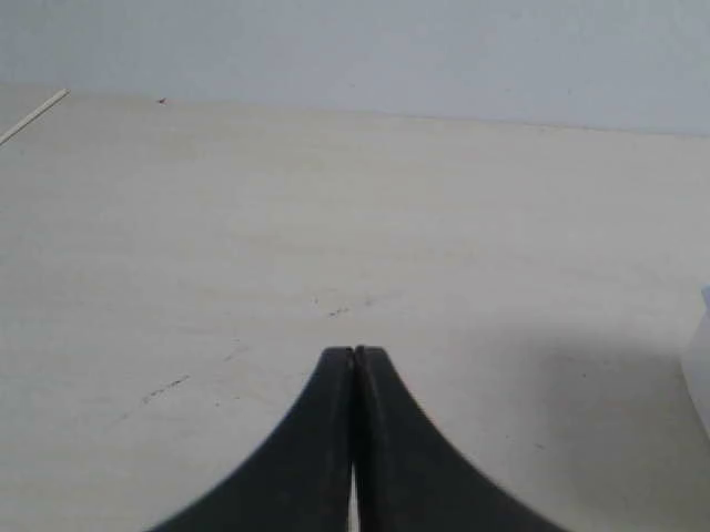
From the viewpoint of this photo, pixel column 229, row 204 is 48.5cm away.
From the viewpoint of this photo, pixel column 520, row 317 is 38.5cm away.
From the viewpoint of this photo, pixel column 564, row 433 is 31.0cm away.
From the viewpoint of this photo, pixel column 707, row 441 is 31.1cm away.
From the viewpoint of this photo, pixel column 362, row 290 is 40.0cm away.
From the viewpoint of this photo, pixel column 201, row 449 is 29.1cm away.
